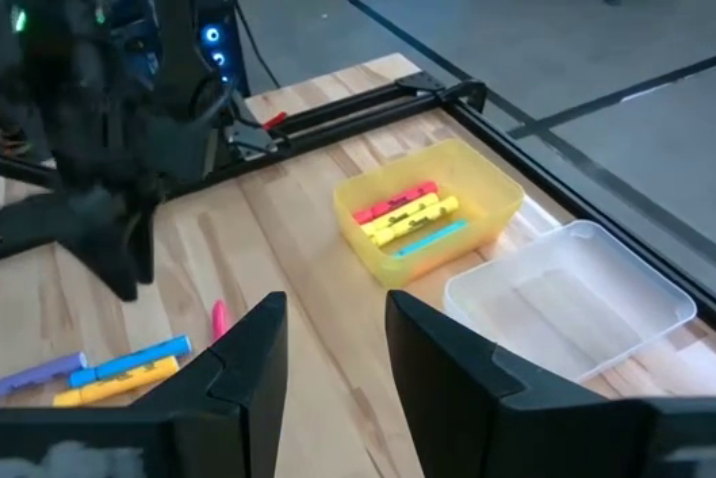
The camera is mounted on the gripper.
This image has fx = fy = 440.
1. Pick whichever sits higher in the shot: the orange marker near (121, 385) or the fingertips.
the fingertips
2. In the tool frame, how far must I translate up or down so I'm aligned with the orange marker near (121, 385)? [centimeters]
down by 22.5
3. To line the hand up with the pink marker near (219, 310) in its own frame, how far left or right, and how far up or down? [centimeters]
left by 10.1, down by 18.5
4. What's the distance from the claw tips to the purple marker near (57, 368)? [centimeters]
43.1
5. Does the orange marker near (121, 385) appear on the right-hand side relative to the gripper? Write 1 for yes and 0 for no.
0
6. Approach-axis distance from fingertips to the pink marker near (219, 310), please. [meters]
0.326
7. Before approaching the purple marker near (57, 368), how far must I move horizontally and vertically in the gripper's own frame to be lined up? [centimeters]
left by 25.6, down by 21.9
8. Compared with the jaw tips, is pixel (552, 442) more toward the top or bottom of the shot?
bottom
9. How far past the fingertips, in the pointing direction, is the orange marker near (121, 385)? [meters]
0.252
